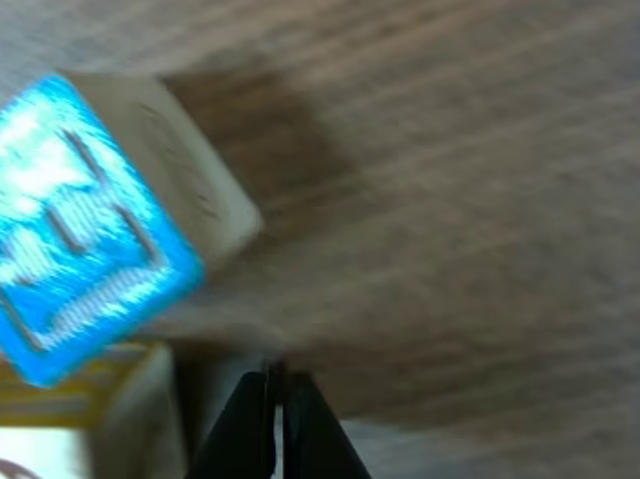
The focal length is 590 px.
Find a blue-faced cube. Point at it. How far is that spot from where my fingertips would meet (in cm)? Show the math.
Where the fingertips would meet: pixel (275, 400), depth: about 9.5 cm
Blue-faced cube: pixel (58, 240), depth: about 7.1 cm
Ahead = object depth - fingertip depth = 7.1 - 9.5 = -2.4 cm
Right of the fingertips: about -2.6 cm
Down from the fingertips: about -2.8 cm
Total distance = sqrt(ahead^2 + right^2 + down^2) = sqrt((-2.4)^2 + (-2.6)^2 + (-2.8)^2) = 4.5 cm
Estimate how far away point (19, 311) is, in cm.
7.3
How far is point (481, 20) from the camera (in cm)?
8.5
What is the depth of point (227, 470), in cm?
6.2
